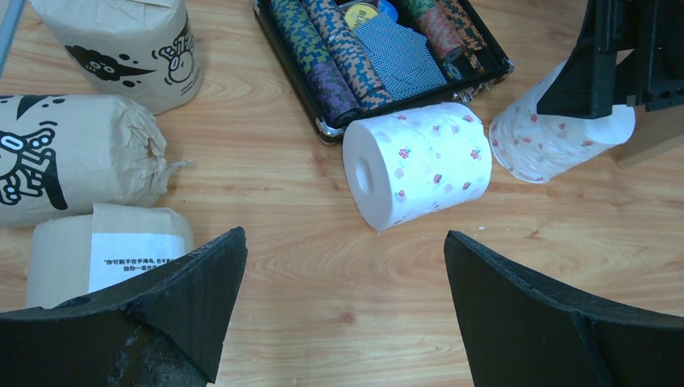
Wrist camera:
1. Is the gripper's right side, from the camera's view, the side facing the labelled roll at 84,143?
No.
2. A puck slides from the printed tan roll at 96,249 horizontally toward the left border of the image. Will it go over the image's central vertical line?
No.
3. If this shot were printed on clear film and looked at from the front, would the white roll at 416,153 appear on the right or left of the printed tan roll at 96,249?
Right.
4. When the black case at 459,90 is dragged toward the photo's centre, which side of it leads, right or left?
Left.
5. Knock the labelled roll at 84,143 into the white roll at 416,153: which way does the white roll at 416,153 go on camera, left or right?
Right.
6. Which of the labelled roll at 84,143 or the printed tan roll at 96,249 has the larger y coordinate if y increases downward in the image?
The printed tan roll.
